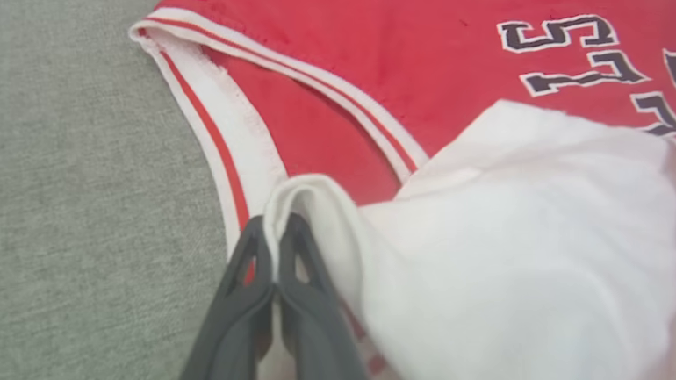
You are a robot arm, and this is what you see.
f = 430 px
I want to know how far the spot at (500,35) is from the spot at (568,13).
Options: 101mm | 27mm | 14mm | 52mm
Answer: 52mm
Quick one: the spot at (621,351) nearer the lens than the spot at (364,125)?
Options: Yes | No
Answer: Yes
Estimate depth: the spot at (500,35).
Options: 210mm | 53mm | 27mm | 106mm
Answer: 210mm
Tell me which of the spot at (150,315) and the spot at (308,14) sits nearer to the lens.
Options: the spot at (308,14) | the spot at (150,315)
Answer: the spot at (150,315)
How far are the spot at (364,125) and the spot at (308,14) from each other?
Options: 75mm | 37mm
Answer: 75mm
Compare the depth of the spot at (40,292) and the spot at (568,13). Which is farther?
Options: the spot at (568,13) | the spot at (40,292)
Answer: the spot at (568,13)
